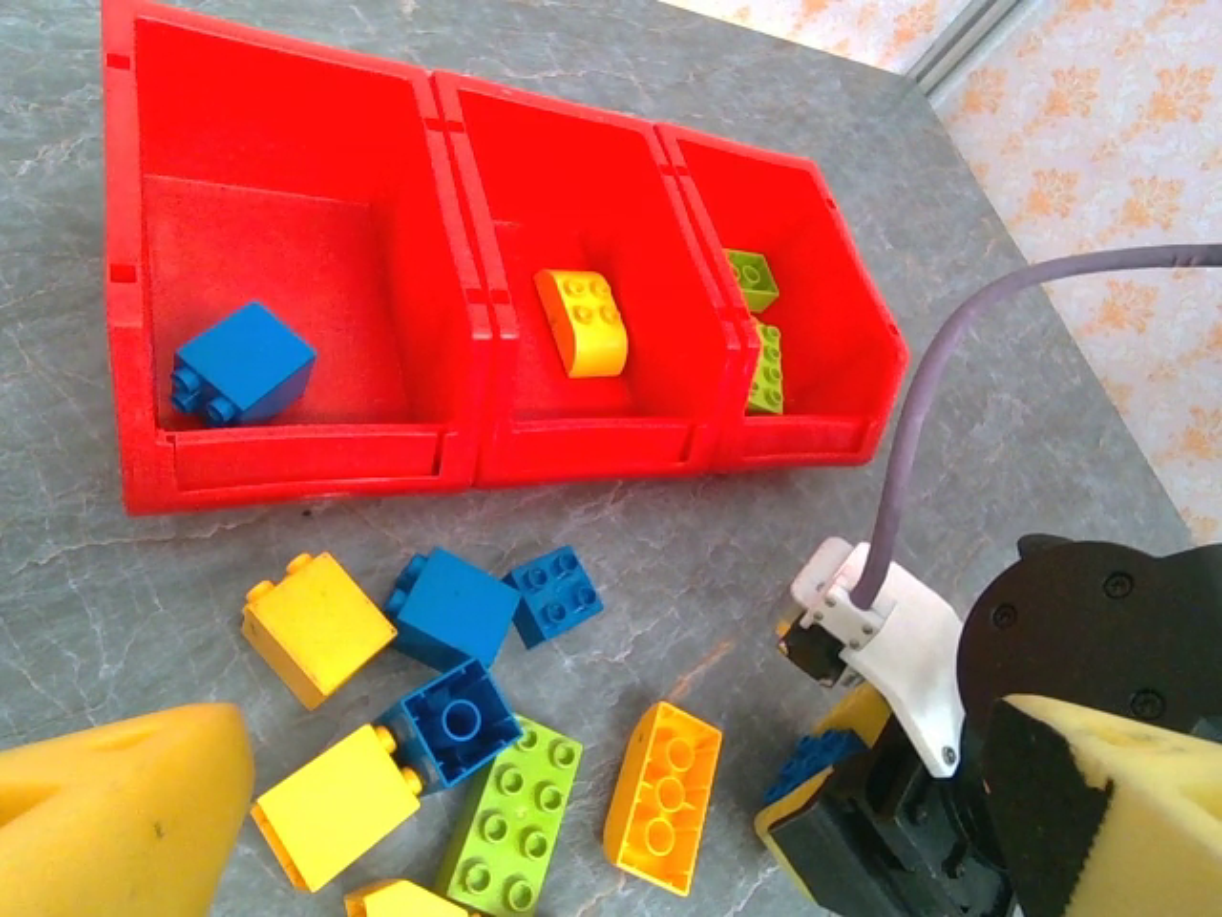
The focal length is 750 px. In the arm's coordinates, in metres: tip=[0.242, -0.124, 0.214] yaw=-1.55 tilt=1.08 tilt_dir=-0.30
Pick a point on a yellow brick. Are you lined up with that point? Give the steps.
Yellow brick: pixel (350, 797)
Spot straight below the gripper: (331, 837)
Gap right in the picture ≈ 0.004 m
Gap up in the picture ≈ 0.011 m
Picture right, in the arm's axes = (cos(yaw), sin(yaw)) = (cos(-1.55), sin(-1.55)) = (0.021, -1.000)
Picture up, in the arm's axes = (-sin(yaw), cos(yaw)) = (1.000, 0.021)
Move = gap right · picture right + gap up · picture up = 0.004 · (0.021, -1.000) + 0.011 · (1.000, 0.021) = (0.011, -0.004) m
New position = tip + move = (0.242, -0.124) + (0.011, -0.004) = (0.253, -0.128) m
Distance to move = √(0.011² + (-0.004)²) = 0.012 m
Lined up (within 0.02 m)? 0.012 < 0.02, so yes
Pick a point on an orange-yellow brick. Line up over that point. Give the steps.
Orange-yellow brick: pixel (659, 803)
Spot straight below the gripper: (331, 837)
Gap right in the picture ≈ 0.121 m
Gap up in the picture ≈ 0.016 m
Picture right, in the arm's axes = (cos(yaw), sin(yaw)) = (cos(-1.55), sin(-1.55)) = (0.021, -1.000)
Picture up, in the arm's axes = (-sin(yaw), cos(yaw)) = (1.000, 0.021)
Move = gap right · picture right + gap up · picture up = 0.121 · (0.021, -1.000) + 0.016 · (1.000, 0.021) = (0.019, -0.121) m
New position = tip + move = (0.242, -0.124) + (0.019, -0.121) = (0.261, -0.245) m
Distance to move = √(0.019² + (-0.121)²) = 0.122 m
Lined up before the move (within 0.02 m)? 0.122 ≥ 0.02, so no
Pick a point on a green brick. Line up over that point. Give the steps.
Green brick: pixel (493, 868)
Spot straight below the gripper: (331, 837)
Gap right in the picture ≈ 0.057 m
Gap up in the picture ≈ -0.007 m
Picture right, in the arm's axes = (cos(yaw), sin(yaw)) = (cos(-1.55), sin(-1.55)) = (0.021, -1.000)
Picture up, in the arm's axes = (-sin(yaw), cos(yaw)) = (1.000, 0.021)
Move = gap right · picture right + gap up · picture up = 0.057 · (0.021, -1.000) + (-0.007) · (1.000, 0.021) = (-0.006, -0.057) m
New position = tip + move = (0.242, -0.124) + (-0.006, -0.057) = (0.236, -0.181) m
Distance to move = √((-0.006)² + (-0.057)²) = 0.057 m
Lined up before the move (within 0.02 m)? 0.057 ≥ 0.02, so no
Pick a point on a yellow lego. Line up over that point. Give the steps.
Yellow lego: pixel (316, 629)
Spot straight below the gripper: (331, 837)
Gap right in the picture ≈ -0.016 m
Gap up in the picture ≈ 0.061 m
Picture right, in the arm's axes = (cos(yaw), sin(yaw)) = (cos(-1.55), sin(-1.55)) = (0.021, -1.000)
Picture up, in the arm's axes = (-sin(yaw), cos(yaw)) = (1.000, 0.021)
Move = gap right · picture right + gap up · picture up = -0.016 · (0.021, -1.000) + 0.061 · (1.000, 0.021) = (0.061, 0.017) m
New position = tip + move = (0.242, -0.124) + (0.061, 0.017) = (0.303, -0.107) m
Distance to move = √(0.061² + 0.017²) = 0.063 m
Lined up before the move (within 0.02 m)? 0.063 ≥ 0.02, so no
